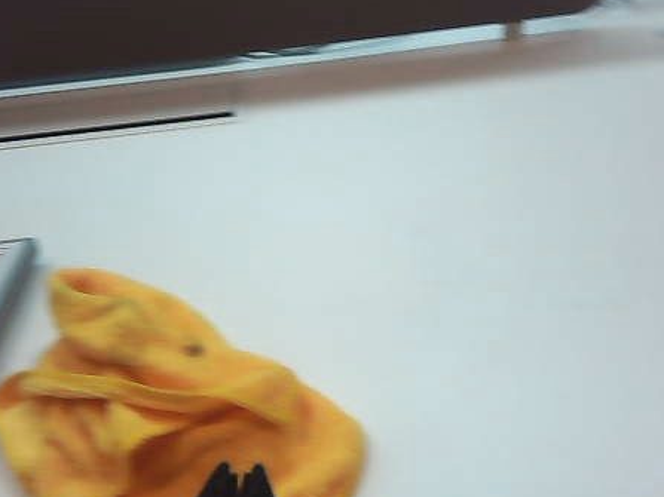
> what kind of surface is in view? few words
a plain white, flat surface
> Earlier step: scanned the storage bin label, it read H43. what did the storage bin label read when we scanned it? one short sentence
The storage bin label read H43.
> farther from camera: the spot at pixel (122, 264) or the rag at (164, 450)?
The spot at pixel (122, 264)
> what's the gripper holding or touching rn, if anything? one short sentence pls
The gripper tips are over the yellow-orange cloth, but it's not clear whether they're touching it.
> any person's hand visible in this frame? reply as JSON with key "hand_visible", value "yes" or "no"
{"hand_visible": "no"}
